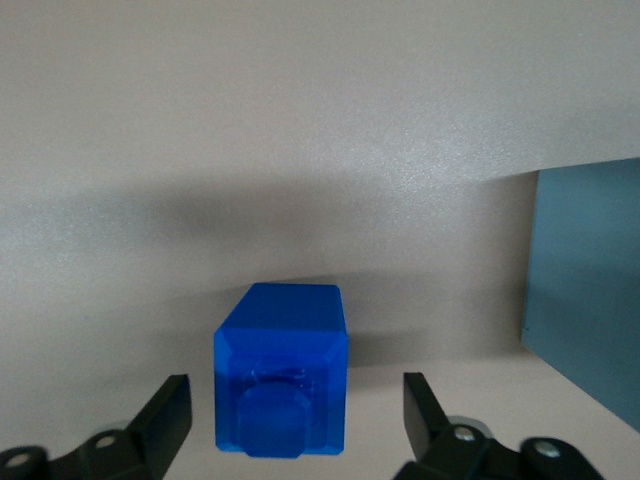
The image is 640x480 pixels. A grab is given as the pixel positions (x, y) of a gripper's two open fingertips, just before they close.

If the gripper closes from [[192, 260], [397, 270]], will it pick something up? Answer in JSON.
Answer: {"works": false, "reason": "misses"}

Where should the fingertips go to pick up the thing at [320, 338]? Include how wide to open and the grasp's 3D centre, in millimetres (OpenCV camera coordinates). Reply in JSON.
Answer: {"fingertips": [[197, 367], [374, 369]], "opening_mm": 68, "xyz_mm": [-15, 49, 147]}

